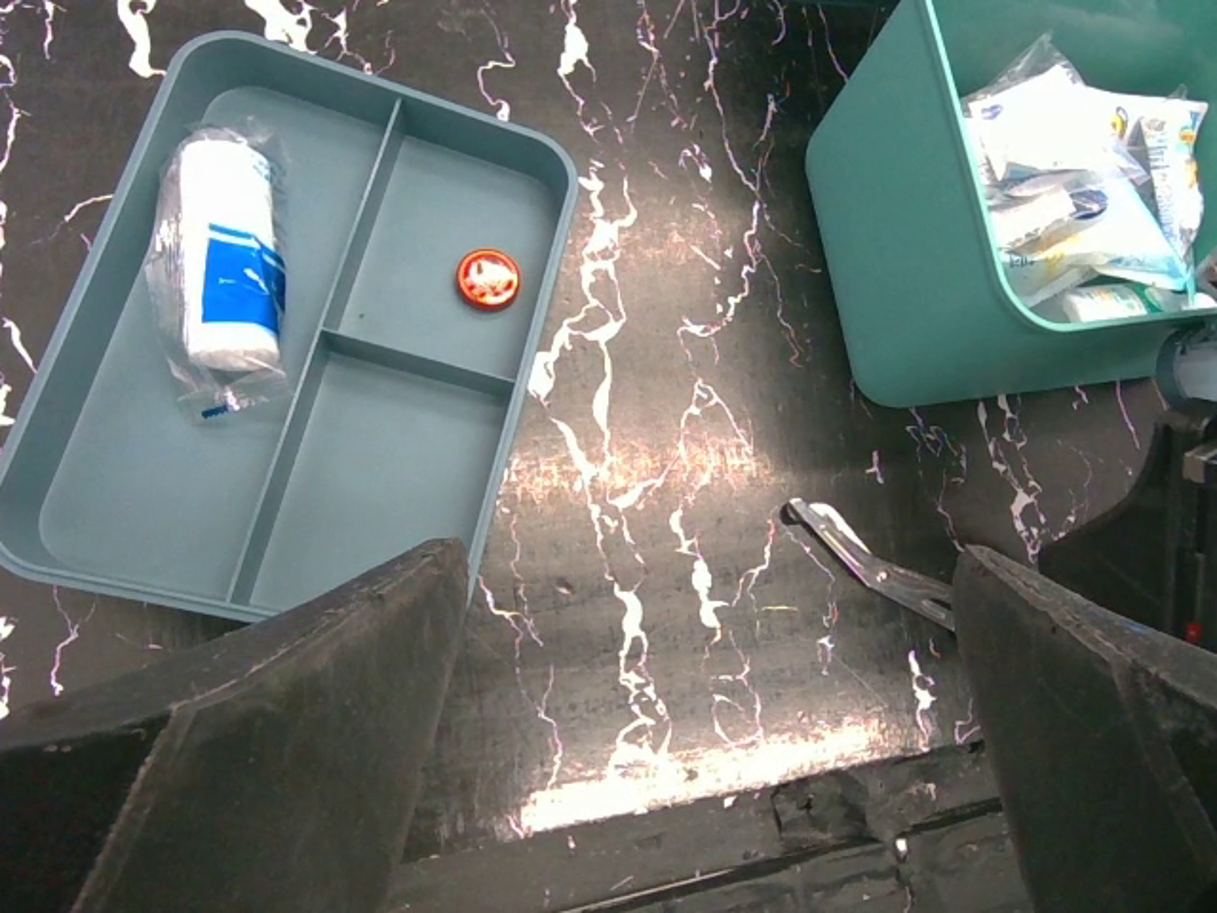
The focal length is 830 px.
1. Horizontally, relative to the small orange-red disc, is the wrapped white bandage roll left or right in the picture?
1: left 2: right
1: left
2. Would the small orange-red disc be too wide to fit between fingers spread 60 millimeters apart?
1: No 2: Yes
1: No
